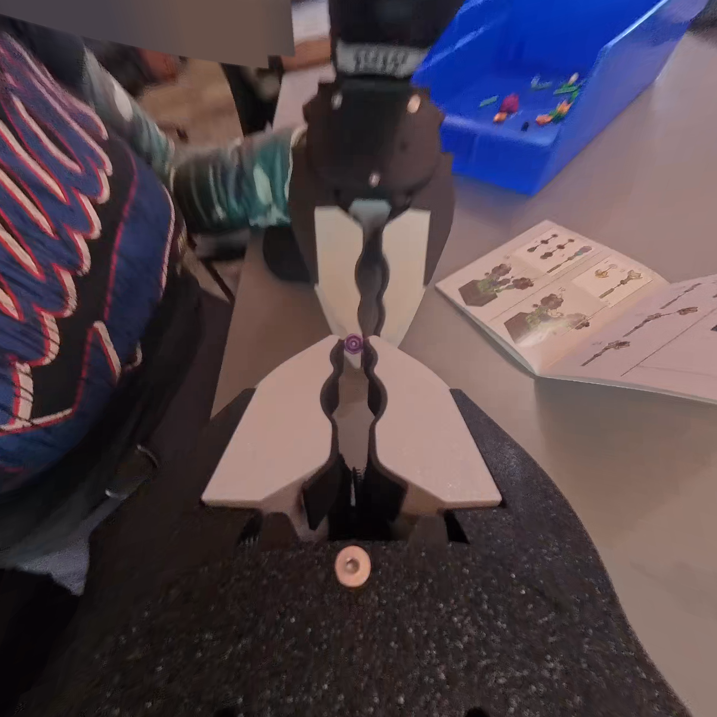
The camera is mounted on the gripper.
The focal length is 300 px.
Looking from the camera, how much further away is the open instruction booklet at column 582, row 310 than the grey table at column 582, row 446?
A: 1.0in
B: 2.1in
C: 1.5in
C

Is the camera closer to the point at column 669, row 50 than to the point at column 667, row 601?
A: Yes
B: No
B

Estimate the true distance between the point at column 622, row 537 and the grey table at column 582, row 446.
A: 2.8in
B: 1.7in
C: 1.1in
B

Estimate the distance between the camera and the point at column 622, row 537.
A: 13.5in
B: 3.7in
C: 5.7in
D: 8.8in
C

Has the point at column 443, row 369 got more than 3.8in of space between it and the camera?
A: Yes
B: No
A

From this vantage point, how far off is the point at column 266, row 382?
A: 3.8in
B: 2.7in
C: 1.9in
A

Estimate the distance that separates the open instruction booklet at column 582, row 310 and the point at column 443, row 369.
A: 13.3in
B: 7.3in
C: 4.0in
C

For this image, determine the depth of the point at column 292, row 308.
A: 5.3in
B: 10.0in
B

